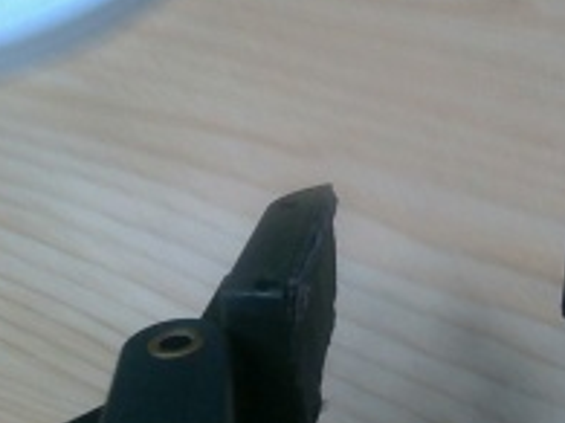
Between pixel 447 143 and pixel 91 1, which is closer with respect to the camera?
pixel 447 143

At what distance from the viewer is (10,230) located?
0.589 feet

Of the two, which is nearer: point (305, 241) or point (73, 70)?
point (305, 241)

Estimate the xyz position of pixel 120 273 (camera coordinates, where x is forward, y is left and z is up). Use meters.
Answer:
(0.166, 0.039, -0.016)

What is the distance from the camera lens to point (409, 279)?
154 mm

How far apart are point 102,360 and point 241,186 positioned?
5.7 cm

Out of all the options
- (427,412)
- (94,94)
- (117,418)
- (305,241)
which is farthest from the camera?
(94,94)

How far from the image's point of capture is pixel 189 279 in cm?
16.2

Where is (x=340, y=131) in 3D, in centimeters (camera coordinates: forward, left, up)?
(18.8, -1.8, 2.4)

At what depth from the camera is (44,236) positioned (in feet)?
0.58

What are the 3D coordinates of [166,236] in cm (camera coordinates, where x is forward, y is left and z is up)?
(17.2, 2.9, -0.6)

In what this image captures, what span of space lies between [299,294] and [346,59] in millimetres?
147

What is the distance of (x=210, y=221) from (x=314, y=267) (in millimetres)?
94

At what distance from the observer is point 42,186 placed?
188mm

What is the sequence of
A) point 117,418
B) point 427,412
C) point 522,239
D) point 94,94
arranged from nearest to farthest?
point 117,418 < point 427,412 < point 522,239 < point 94,94

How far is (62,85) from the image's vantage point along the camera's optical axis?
0.705ft

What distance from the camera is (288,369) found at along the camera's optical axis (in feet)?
0.24

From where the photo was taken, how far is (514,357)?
13.7 cm

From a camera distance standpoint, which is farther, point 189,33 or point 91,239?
point 189,33

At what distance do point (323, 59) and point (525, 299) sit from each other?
106 millimetres

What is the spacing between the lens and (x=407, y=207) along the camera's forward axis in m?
0.17
